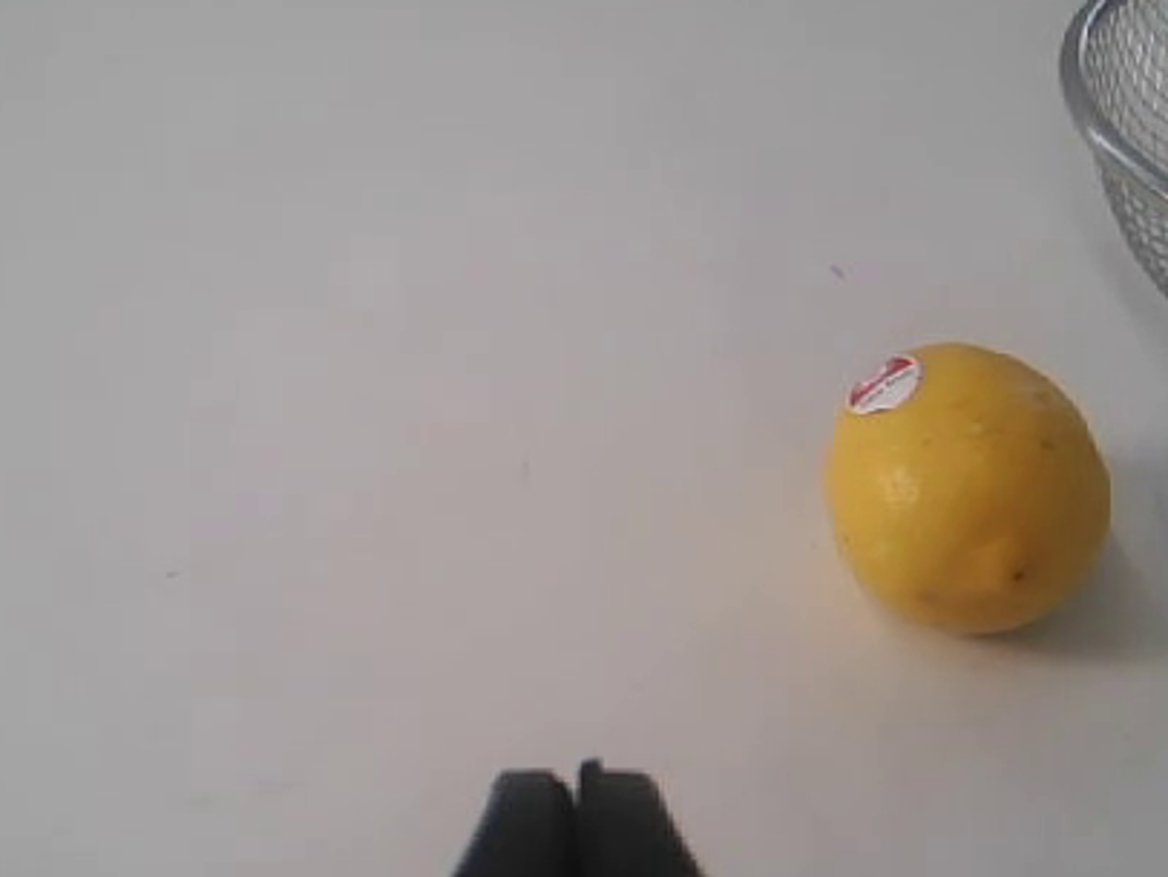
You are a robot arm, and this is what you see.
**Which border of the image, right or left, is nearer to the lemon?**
right

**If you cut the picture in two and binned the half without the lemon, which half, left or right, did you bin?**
left

